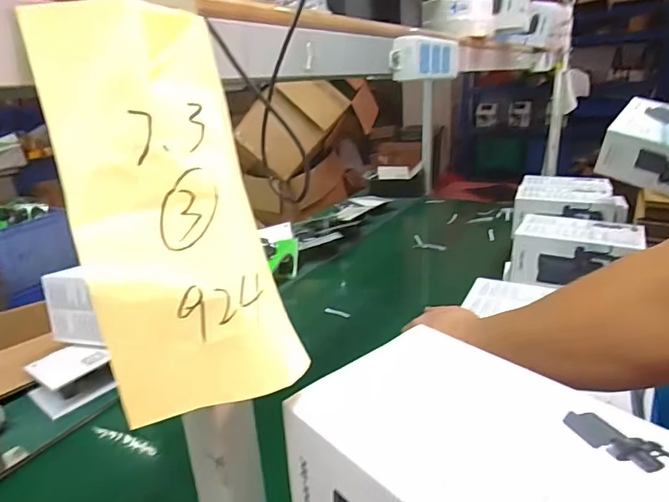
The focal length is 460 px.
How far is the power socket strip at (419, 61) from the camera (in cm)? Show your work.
Edge pixels: (389, 58), (458, 58)
Real size: about 9.4 cm
Size in pixels = 458 - 389 = 69 px
Distance from the camera = focal length * real size / size in pixels = 460 * 9.4 / 69 = 62.7 cm
